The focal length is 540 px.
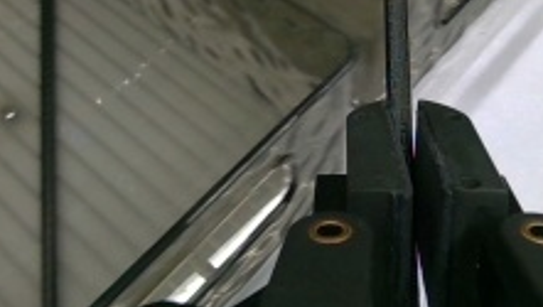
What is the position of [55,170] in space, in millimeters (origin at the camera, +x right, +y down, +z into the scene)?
(-86, 6, 232)

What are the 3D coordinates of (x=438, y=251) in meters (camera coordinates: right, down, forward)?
(0.025, 0.015, 0.078)

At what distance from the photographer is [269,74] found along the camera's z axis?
0.244 m

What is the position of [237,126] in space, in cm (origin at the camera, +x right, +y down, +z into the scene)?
(-1.4, -1.2, 23.6)

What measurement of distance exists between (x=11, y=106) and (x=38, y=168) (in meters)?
0.036

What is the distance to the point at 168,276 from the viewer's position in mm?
144

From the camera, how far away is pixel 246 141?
0.232 metres

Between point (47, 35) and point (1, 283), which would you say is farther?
point (47, 35)

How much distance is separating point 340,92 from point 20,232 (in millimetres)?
139

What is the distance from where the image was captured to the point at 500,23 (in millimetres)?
251

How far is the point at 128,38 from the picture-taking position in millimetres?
264

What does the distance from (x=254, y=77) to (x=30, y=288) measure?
4.66 inches

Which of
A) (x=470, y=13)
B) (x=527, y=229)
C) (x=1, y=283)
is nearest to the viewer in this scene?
(x=527, y=229)

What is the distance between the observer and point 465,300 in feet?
0.257

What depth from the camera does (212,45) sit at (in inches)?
9.96

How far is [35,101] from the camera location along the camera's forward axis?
9.87 inches

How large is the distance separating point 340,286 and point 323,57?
18.7 cm

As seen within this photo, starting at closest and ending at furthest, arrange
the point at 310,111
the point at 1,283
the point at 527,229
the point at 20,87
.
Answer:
1. the point at 527,229
2. the point at 310,111
3. the point at 1,283
4. the point at 20,87

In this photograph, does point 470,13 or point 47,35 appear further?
point 47,35

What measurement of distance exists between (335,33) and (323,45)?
11mm

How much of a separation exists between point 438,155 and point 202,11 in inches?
7.89

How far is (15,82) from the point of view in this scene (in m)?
0.257

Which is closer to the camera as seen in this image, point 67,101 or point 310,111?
point 310,111
